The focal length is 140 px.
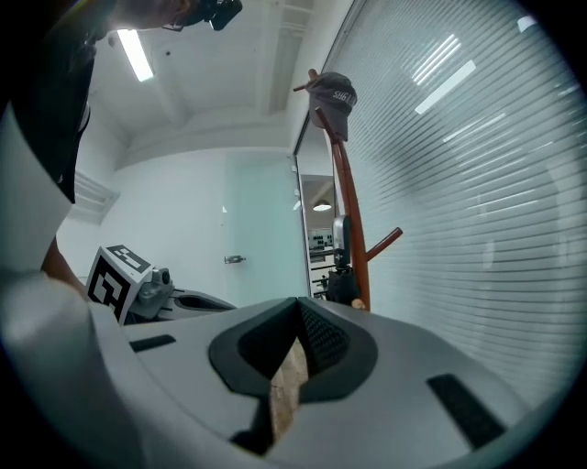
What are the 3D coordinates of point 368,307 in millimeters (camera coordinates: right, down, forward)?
(149, 158, 247)

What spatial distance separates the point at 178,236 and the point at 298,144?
1.78 metres

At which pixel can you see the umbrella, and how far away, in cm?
(343,282), 22.9 cm

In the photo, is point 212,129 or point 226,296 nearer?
point 226,296

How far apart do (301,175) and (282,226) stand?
2.618ft

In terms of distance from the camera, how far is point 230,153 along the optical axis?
1.55 metres

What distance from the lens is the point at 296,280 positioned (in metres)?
1.49

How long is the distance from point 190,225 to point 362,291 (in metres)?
1.70

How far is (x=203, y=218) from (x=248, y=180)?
2.195 feet

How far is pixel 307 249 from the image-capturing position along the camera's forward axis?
5.125 ft

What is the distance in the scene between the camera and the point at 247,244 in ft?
4.67

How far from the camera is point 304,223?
1612 millimetres

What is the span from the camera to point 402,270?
402 millimetres

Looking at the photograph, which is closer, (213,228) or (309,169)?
(213,228)

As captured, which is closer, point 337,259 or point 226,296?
point 337,259

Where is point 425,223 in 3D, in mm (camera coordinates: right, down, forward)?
(379, -22, 319)

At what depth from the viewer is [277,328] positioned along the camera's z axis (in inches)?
2.94

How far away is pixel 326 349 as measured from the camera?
2.44 inches
